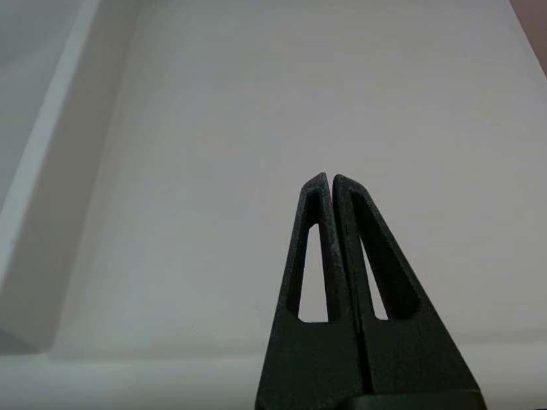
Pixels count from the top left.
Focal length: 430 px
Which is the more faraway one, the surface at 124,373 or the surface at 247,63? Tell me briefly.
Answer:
The surface at 247,63 is farther.
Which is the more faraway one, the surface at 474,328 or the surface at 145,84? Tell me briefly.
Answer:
The surface at 145,84 is farther.
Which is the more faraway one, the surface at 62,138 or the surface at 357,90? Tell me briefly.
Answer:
The surface at 357,90 is farther.
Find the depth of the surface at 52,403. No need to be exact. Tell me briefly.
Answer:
Looks like 25 cm.
